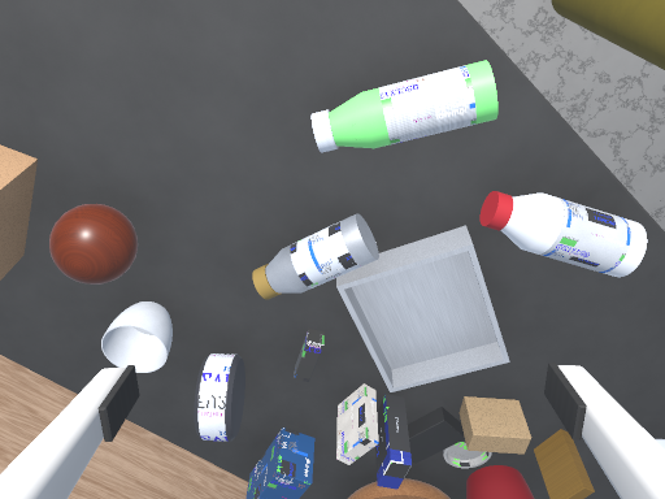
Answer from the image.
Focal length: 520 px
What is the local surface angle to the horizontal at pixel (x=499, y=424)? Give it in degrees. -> around 90°
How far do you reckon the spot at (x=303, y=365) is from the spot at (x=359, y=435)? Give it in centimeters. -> around 9.0 centimetres
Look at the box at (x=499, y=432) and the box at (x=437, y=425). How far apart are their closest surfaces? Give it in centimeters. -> around 0.9 centimetres
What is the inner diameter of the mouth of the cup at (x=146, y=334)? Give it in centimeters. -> around 5.9 centimetres
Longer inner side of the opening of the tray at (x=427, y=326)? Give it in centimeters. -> around 13.7 centimetres
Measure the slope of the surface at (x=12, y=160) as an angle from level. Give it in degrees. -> around 90°
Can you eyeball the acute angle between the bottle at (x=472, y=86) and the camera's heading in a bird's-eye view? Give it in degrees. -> around 73°
